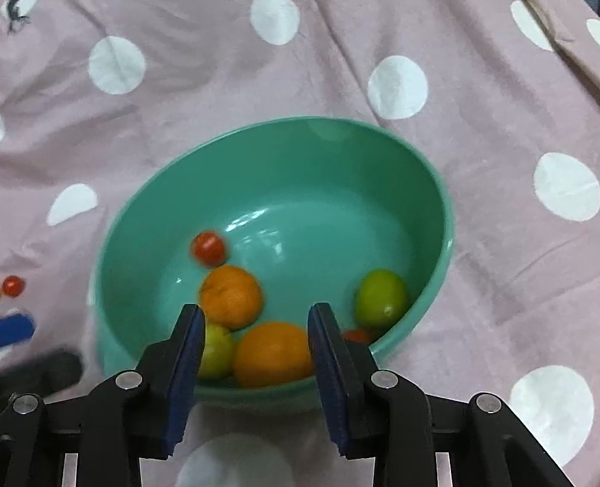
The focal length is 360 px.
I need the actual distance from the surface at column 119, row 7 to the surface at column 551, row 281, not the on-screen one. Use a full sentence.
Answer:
Between the surface at column 119, row 7 and the surface at column 551, row 281, the distance is 18.9 in.
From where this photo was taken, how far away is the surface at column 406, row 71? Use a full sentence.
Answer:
Measured from the camera, the surface at column 406, row 71 is 12.6 in away.
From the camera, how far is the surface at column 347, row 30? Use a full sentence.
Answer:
In camera coordinates, the surface at column 347, row 30 has a depth of 13.3 in.
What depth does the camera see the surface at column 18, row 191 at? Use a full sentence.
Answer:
In camera coordinates, the surface at column 18, row 191 has a depth of 13.9 in.
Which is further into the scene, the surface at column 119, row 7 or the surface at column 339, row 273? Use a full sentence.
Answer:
Checking the surface at column 119, row 7 against the surface at column 339, row 273, the farther from the camera turns out to be the surface at column 119, row 7.
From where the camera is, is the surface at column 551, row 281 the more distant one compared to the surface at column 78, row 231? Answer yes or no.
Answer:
no
